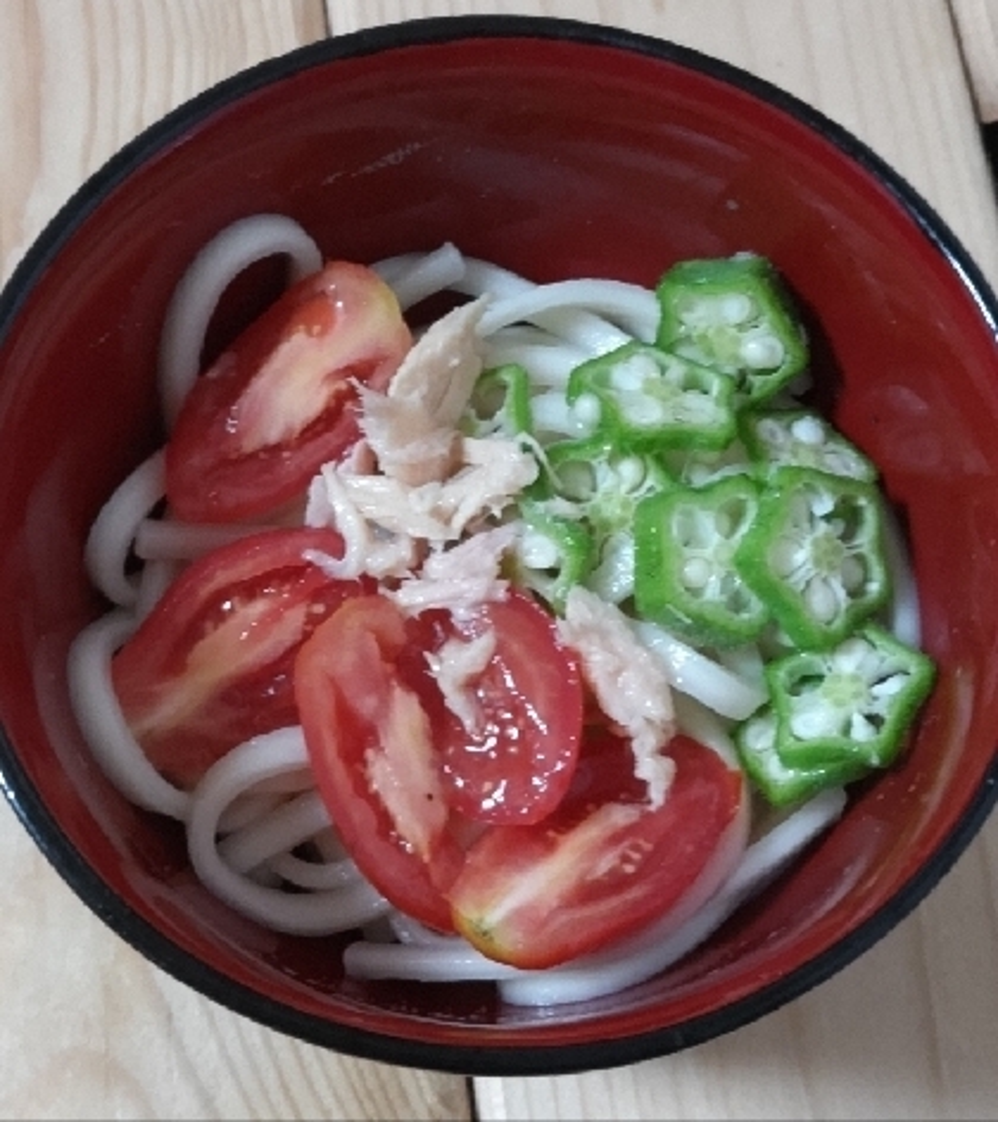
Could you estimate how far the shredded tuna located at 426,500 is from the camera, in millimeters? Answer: Approximately 315 millimeters.
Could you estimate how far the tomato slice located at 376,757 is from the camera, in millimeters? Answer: Approximately 299 millimeters.
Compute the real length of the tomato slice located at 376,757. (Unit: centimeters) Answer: Approximately 4.4 centimeters.
